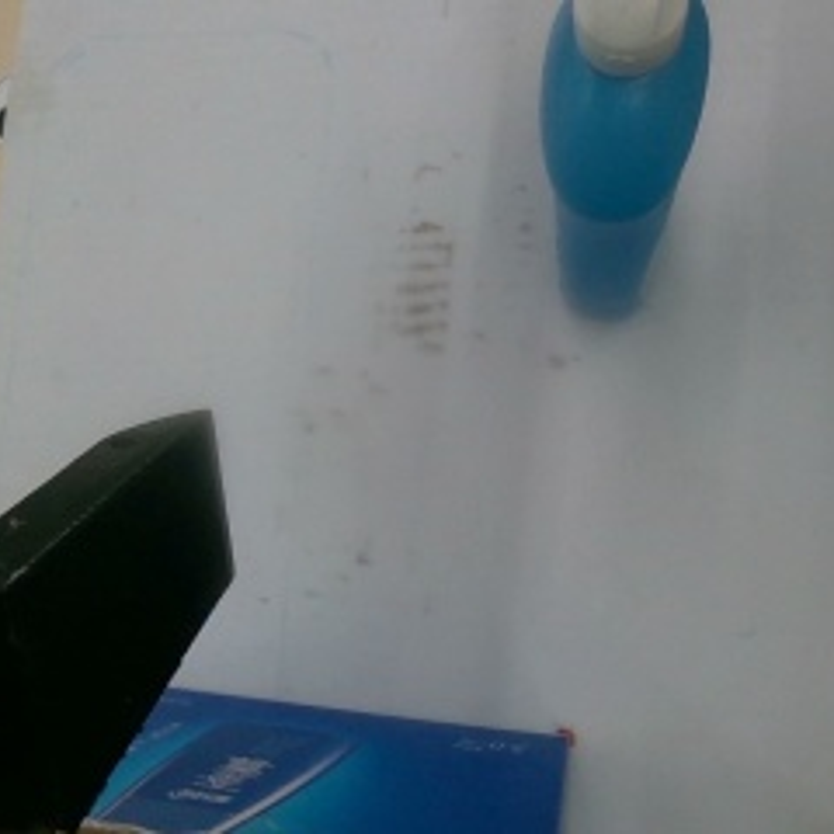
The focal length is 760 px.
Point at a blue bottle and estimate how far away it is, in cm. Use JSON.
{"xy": [630, 43], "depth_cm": 21.2}
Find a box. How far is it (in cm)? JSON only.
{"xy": [241, 766], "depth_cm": 30.2}
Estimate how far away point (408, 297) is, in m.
0.410
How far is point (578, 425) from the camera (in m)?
0.391
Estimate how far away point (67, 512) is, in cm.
7.1
